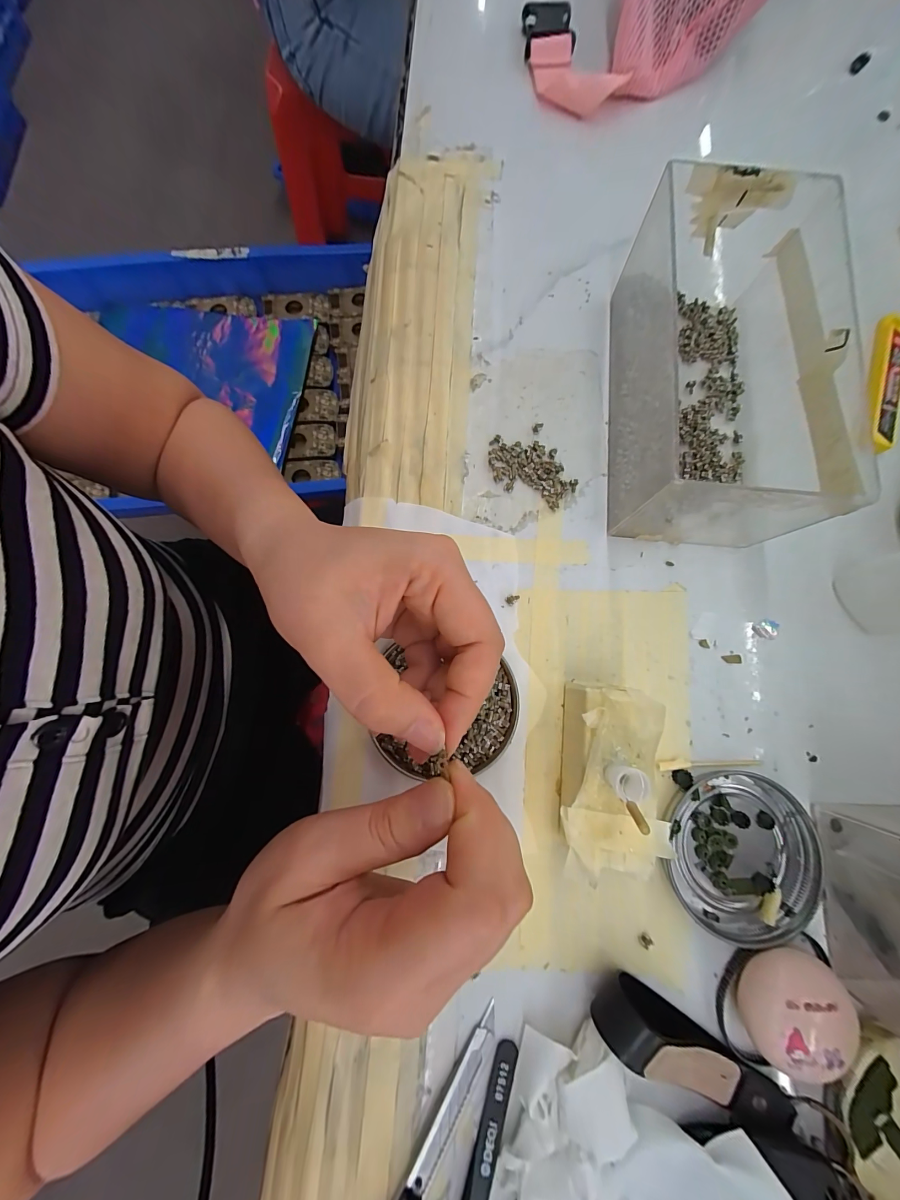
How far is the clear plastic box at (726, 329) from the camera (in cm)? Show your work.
Opposite edges: (741, 165), (741, 547)
Actual size ~ 21.3 cm
Size in pixels = 547 - 165 = 382 px
Focal length ~ 380 px
Distance = focal length * actual size / size in pixels = 380 * 21.3 / 382 = 21.2 cm
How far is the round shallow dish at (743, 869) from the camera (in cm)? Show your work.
Opposite edges: (743, 768), (743, 948)
Actual size ~ 9.3 cm
Size in pixels = 948 - 768 = 180 px
Distance = focal length * actual size / size in pixels = 380 * 9.3 / 180 = 19.6 cm
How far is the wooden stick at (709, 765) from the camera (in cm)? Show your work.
Opposite edges: (657, 766), (760, 761)
Actual size ~ 5.6 cm
Size in pixels = sqrt((760 - 657)**2 + (766 - 761)**2) = 103 px
Distance = focal length * actual size / size in pixels = 380 * 5.6 / 103 = 20.7 cm
